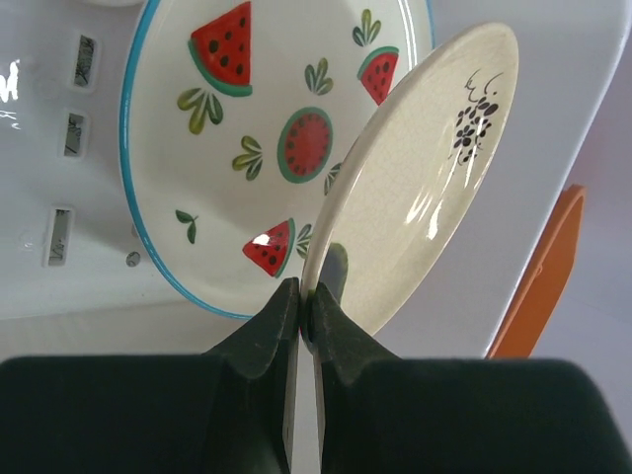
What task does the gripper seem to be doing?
It seems to be moving a cream plate into or out of a white container that holds another plate.

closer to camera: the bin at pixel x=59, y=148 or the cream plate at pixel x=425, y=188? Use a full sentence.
Between the bin at pixel x=59, y=148 and the cream plate at pixel x=425, y=188, the one that comes first in depth is the bin.

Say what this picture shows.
A black gripper is holding a cream plate above a watermelon-patterned plate in a white container.

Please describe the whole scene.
A black gripper holds a tilted cream plate with a dark floral design. Below it, a white plate with a blue rim and watermelon pictures lies in a white container with slots in it. Part of an orange object shows at the right, outside the container.

